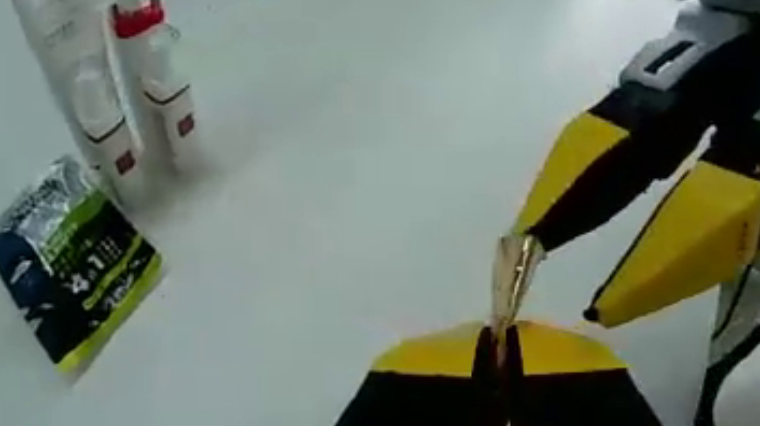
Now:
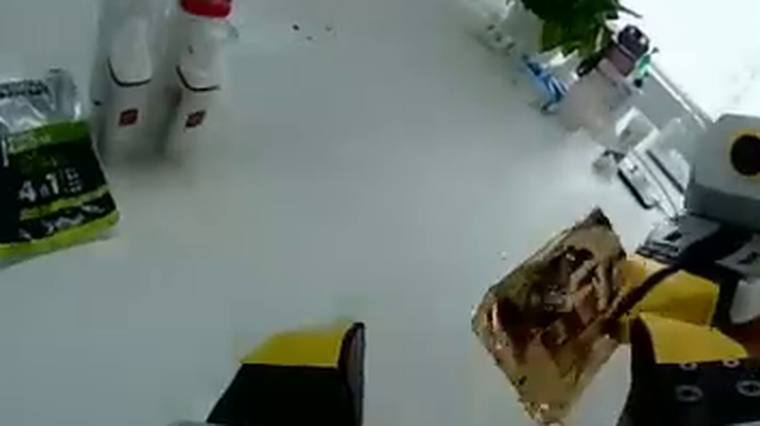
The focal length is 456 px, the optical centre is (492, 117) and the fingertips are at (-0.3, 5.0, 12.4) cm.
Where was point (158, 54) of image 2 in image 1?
[125, 89]
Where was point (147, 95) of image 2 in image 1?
[135, 130]
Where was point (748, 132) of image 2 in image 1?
out of view
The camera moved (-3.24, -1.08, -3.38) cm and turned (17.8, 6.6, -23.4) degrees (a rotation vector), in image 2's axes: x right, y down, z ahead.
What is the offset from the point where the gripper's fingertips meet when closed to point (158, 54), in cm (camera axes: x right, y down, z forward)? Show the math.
Match in image 1: (125, 89)
Lens distortion: too large to triangulate
Depth by eye ~ 23.6 cm
Right of the camera ~ -21.7 cm
Down from the camera ~ -4.1 cm
From the fingertips = (right, down, depth) - fingertips = (-21.7, -4.1, 23.6) - (-0.3, 5.0, 12.4) = (-21.4, -9.1, 11.2) cm
Between the fingers? no
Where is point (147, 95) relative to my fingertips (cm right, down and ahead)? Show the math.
Match in image 1: (135, 130)
Lens distortion: too large to triangulate
Depth by eye ~ 23.9 cm
Right of the camera ~ -22.9 cm
Down from the camera ~ -1.5 cm
From the fingertips = (right, down, depth) - fingertips = (-22.9, -1.5, 23.9) - (-0.3, 5.0, 12.4) = (-22.6, -6.5, 11.5) cm
Between the fingers? no
